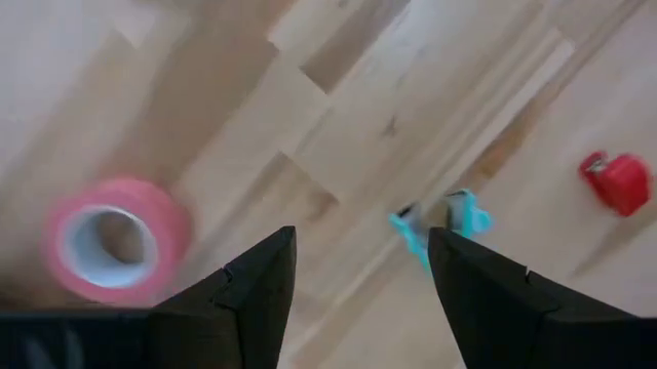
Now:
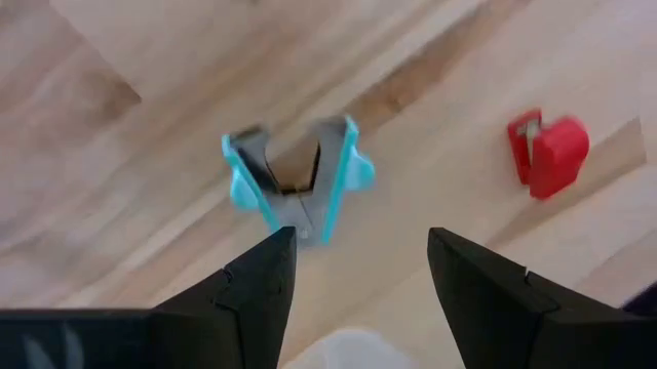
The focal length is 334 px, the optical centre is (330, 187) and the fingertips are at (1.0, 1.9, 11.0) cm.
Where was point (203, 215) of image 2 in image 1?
[378, 266]
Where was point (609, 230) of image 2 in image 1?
out of view
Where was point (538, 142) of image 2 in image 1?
[605, 176]
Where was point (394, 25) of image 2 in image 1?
[479, 124]
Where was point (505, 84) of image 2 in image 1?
[568, 140]
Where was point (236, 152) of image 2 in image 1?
[404, 221]
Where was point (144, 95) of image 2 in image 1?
[340, 199]
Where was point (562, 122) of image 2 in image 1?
[619, 157]
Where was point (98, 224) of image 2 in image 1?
[318, 280]
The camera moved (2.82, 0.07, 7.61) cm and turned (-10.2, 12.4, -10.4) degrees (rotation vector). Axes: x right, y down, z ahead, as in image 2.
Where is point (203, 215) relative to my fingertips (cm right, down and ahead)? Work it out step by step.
Match in image 1: (378, 266)
Lens distortion: small
With the camera's turn undone = (378, 266) rotated by (10.2, -12.4, 10.4) degrees = (296, 206)
Parallax in x = 296 - 203 = 93 px
Pixels from centre = 296 - 330 = -34 px
Depth = (focal length × move right - pixels from centre × move ahead) / parallax = (334 × 2.82 - (-34) × 7.61) / 93 = (941.88 - (-258.74)) / 93 = 1200.62 / 93 = 12.9 cm
Right of the camera = (x - centre x) × depth / focal length = (203 - 330) × 12.9 / 334 = -4.9 cm
Down from the camera = (y - centre y) × depth / focal length = (215 - 187) × 12.9 / 334 = 1.1 cm
Offset = (right, down, depth) - fingertips = (-4.9, 1.1, 12.9) - (1.0, 1.9, 11.0) = (-5.9, -0.8, 1.9) cm
Between the fingers? no
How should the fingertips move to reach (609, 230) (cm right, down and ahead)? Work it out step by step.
Match in image 1: out of view, so can't triangulate
Estimated depth ≈ 19.2 cm
Right of the camera ≈ 16.3 cm
Down from the camera ≈ 2.5 cm
Offset = (right, down, depth) - fingertips = (16.3, 2.5, 19.2) - (1.0, 1.9, 11.0) = (15.3, 0.6, 8.2) cm
Between the fingers? no
